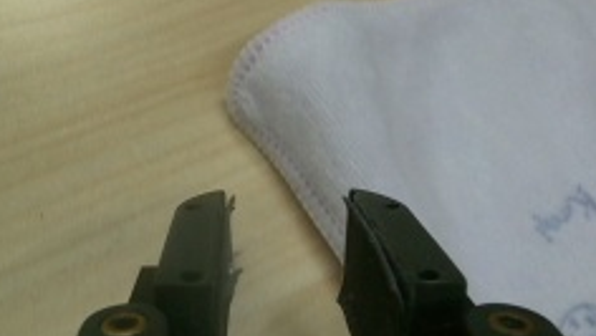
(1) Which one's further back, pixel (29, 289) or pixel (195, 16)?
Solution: pixel (195, 16)
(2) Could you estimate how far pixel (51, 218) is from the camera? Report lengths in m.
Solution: 0.117 m
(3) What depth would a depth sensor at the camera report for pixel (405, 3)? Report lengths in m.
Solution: 0.192 m
